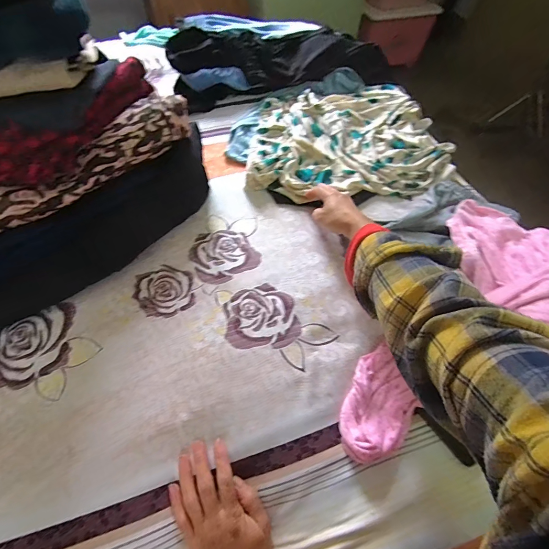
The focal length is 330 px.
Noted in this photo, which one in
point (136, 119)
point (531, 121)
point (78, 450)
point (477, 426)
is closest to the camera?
point (477, 426)

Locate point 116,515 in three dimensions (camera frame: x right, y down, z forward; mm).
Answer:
(-181, 274, 376)

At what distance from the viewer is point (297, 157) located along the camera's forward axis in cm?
68.5

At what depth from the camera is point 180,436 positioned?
1.372ft

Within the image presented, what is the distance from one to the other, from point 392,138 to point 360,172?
17.1cm

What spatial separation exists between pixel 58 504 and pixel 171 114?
545mm

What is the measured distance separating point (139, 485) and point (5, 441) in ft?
0.576

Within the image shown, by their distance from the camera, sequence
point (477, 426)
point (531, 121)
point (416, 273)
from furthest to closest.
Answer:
point (531, 121), point (416, 273), point (477, 426)

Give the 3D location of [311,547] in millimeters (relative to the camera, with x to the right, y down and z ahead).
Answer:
(44, 322, 390)

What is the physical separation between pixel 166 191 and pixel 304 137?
0.324 meters

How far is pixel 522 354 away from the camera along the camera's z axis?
0.228m

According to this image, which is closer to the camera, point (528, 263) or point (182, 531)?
point (182, 531)

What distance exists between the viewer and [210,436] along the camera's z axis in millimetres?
423

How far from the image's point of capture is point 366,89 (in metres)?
0.909

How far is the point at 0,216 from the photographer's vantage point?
0.419 m

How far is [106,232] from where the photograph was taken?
0.550m

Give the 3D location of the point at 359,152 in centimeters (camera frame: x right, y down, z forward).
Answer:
(18.7, -26.9, 72.9)

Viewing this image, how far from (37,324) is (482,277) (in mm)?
678

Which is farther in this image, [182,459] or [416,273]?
[182,459]

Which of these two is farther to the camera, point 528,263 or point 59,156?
point 528,263

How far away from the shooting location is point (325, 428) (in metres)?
0.430

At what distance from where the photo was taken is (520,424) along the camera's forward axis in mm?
196

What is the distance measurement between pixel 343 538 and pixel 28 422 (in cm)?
41.3
